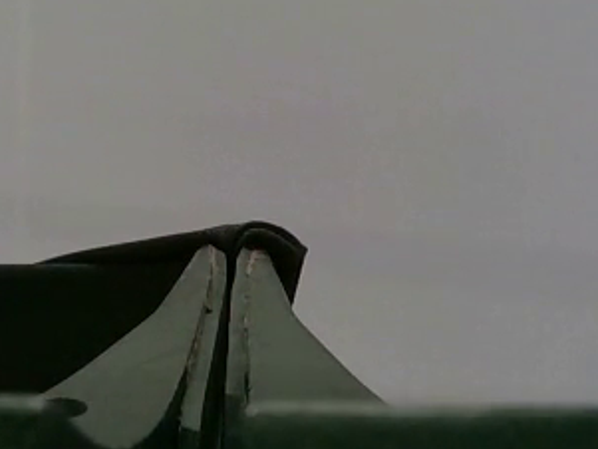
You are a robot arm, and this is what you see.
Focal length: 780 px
Q: The point at (151, 153) vs the point at (285, 326): is the first one nearer the camera?
A: no
Q: Depth check: is the point at (120, 392) in front of the point at (10, 114) from the camera's point of view?
A: yes
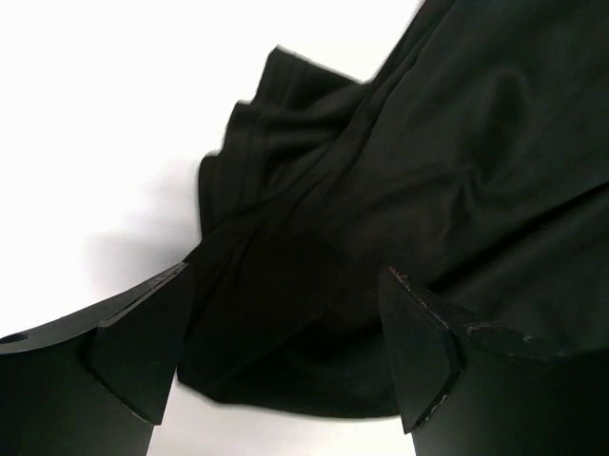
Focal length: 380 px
Q: The point at (142, 422) vs the point at (553, 59): is the first one nearer the camera?
A: yes
Q: Depth check: is the point at (559, 273) in front of the point at (131, 412) from the camera's point of view?
A: no
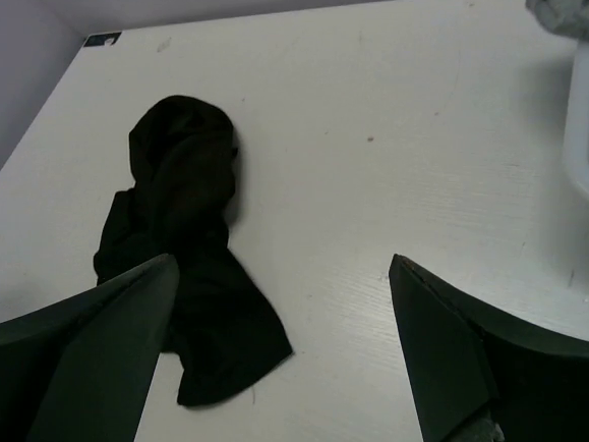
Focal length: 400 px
Q: The point at (279, 362) vs the point at (30, 229): is the first one nearer the camera?
A: yes
Q: Depth check: is the point at (162, 243) in front of the point at (482, 424) from the camera's point of view?
A: no
